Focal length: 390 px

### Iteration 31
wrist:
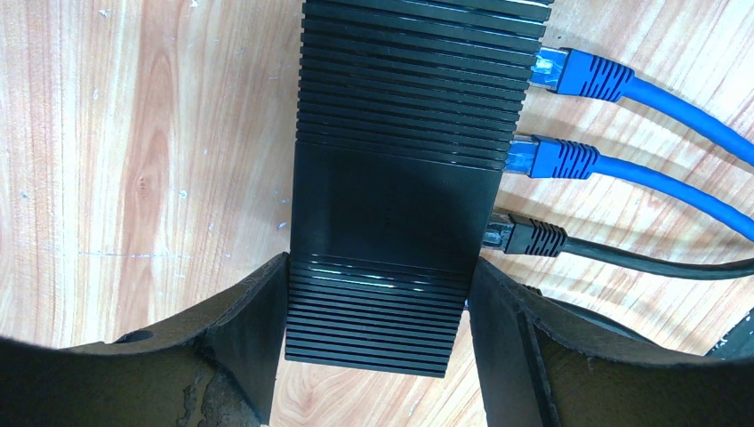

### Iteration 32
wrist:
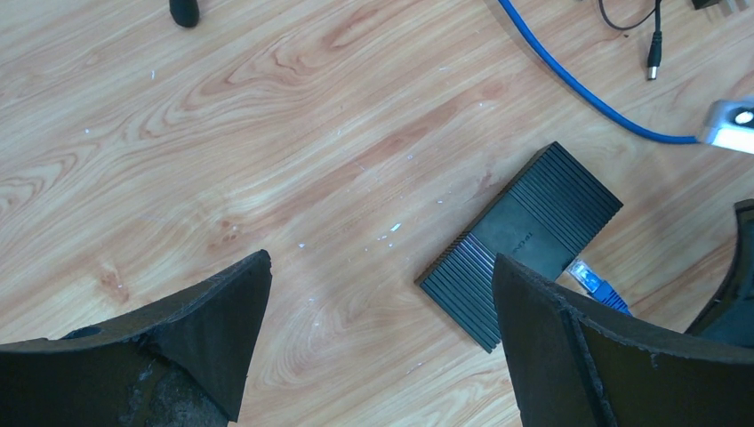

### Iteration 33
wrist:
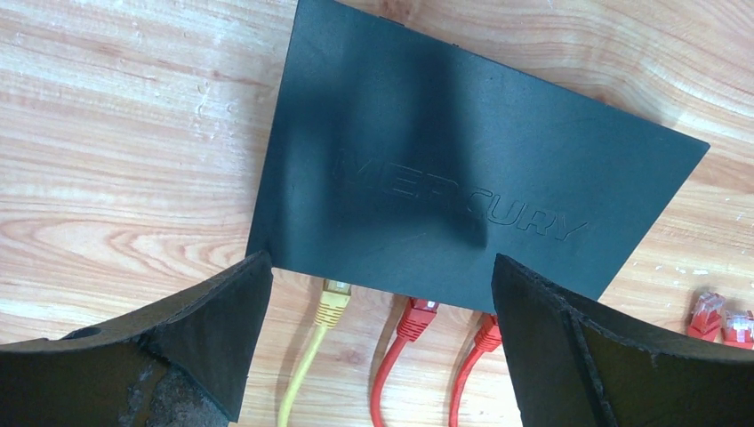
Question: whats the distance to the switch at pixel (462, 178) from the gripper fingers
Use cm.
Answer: The fingertips are 4 cm from the switch at pixel (462, 178).

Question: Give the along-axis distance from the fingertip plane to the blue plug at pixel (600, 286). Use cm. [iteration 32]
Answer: Approximately 5 cm.

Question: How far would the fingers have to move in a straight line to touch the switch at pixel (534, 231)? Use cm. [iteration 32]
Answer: approx 15 cm

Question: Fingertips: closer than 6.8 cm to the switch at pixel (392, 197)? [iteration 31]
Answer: yes

